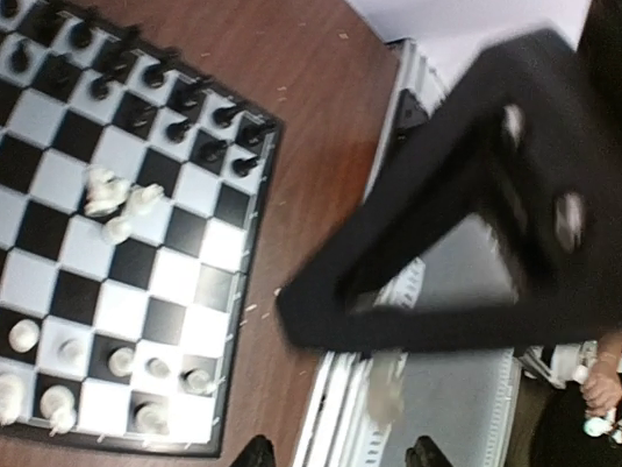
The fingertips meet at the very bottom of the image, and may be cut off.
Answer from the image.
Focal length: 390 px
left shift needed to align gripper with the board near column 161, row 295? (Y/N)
Y.
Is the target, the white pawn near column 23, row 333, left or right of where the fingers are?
Left.
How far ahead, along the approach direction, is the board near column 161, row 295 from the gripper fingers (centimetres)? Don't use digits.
Fourteen centimetres.
